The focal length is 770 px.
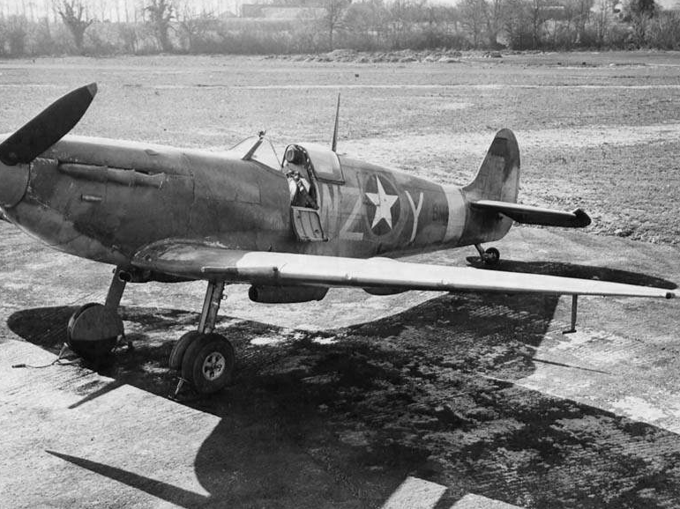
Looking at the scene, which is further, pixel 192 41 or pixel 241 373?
pixel 192 41

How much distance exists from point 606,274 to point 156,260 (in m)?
6.61

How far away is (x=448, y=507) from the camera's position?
5344mm

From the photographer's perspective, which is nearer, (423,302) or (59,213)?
(59,213)

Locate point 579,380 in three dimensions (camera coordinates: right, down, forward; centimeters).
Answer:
(230, 122, 745)

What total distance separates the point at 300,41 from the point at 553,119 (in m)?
45.4

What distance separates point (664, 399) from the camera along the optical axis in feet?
23.1

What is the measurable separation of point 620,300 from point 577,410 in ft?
11.2

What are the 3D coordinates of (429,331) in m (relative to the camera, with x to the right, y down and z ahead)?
(1.02, 0.89, 8.89)

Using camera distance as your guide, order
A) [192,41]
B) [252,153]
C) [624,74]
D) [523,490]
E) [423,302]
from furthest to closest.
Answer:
[192,41] > [624,74] > [423,302] > [252,153] > [523,490]

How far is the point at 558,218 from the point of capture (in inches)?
407

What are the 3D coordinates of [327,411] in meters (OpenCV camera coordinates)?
(-0.11, 1.39, 6.83)

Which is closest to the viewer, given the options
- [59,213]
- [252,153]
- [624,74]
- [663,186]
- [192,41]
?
[59,213]

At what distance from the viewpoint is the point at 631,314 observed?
30.5 ft

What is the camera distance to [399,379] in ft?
24.7

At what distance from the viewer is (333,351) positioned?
823 centimetres

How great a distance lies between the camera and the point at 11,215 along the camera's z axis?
6.69 meters

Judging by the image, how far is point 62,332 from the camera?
8629 millimetres

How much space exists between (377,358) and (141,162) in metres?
3.09

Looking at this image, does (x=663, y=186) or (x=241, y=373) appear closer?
(x=241, y=373)

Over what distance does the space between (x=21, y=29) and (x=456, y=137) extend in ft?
122

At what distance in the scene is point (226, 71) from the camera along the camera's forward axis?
47.8 metres

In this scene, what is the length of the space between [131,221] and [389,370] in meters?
2.89
